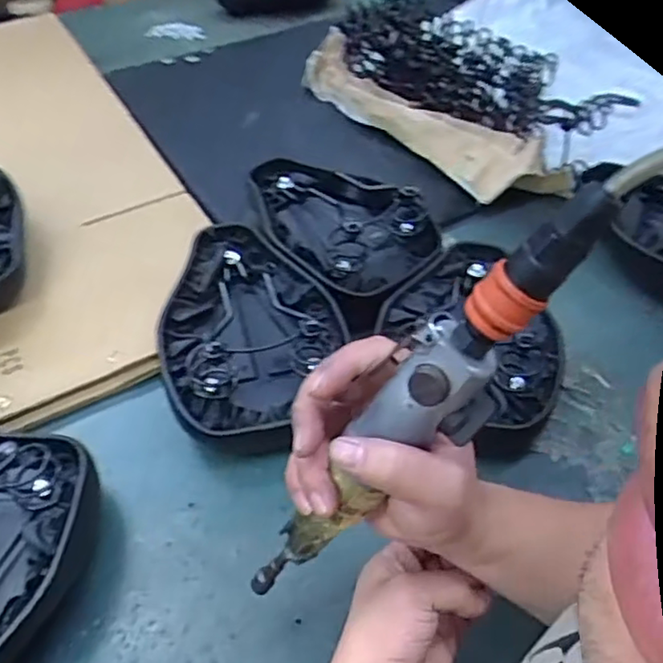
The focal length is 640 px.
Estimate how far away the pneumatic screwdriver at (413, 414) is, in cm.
33.2
